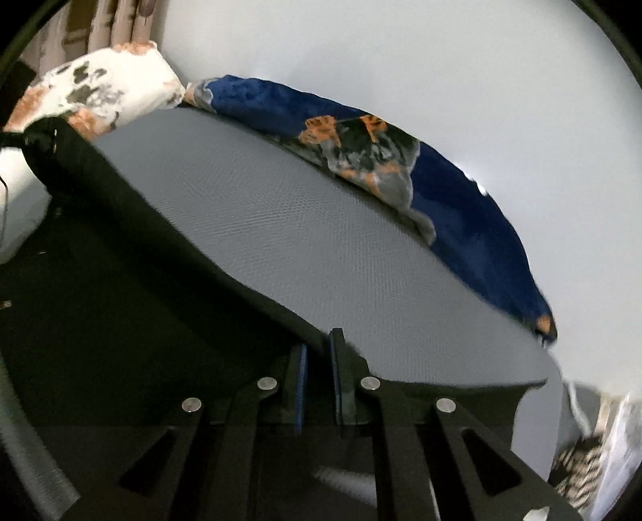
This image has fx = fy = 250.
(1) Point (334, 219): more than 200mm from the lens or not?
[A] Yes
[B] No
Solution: A
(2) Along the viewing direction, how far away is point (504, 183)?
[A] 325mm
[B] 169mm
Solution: A
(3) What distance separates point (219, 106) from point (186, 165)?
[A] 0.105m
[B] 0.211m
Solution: B
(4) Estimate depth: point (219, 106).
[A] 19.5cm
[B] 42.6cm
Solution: B
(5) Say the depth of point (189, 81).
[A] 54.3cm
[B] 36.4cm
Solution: A
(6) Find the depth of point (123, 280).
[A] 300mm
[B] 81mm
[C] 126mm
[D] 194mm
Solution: D
